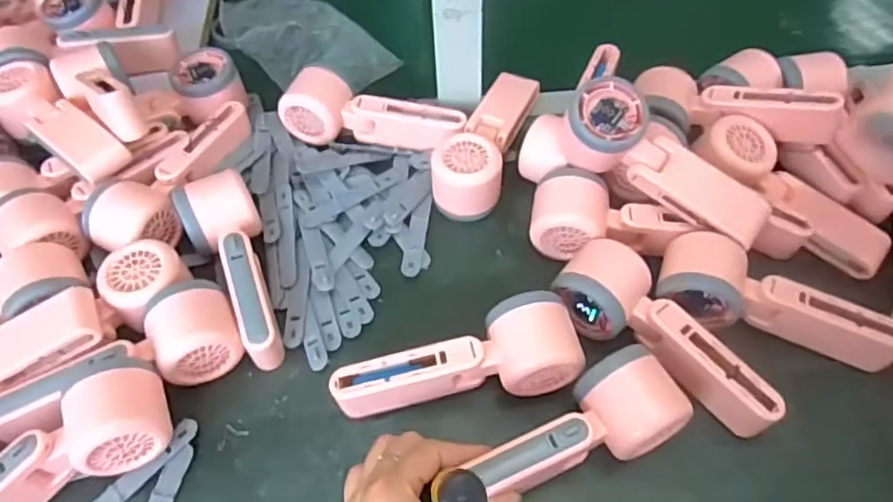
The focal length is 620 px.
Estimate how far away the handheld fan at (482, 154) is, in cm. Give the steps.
Edges: (505, 72), (449, 219)
Physical span: about 14.0 cm
Apparent span = sqrt((505 - 449)^2 + (219 - 72)^2) = 157 px
Distance = focal length * physical span / apparent span = 620 * 14.0 / 157 = 55.3 cm
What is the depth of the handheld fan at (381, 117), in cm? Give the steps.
Edges: (293, 79), (460, 131)
Physical span: about 16.0 cm
Apparent span = sqrt((460 - 293)^2 + (131 - 79)^2) = 175 px
Distance = focal length * physical span / apparent span = 620 * 16.0 / 175 = 56.7 cm
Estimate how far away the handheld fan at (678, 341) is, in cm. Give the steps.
Edges: (572, 255), (756, 436)
Physical span: about 18.5 cm
Apparent span = sqrt((756 - 572)^2 + (436 - 255)^2) = 258 px
Distance = focal length * physical span / apparent span = 620 * 18.5 / 258 = 44.5 cm
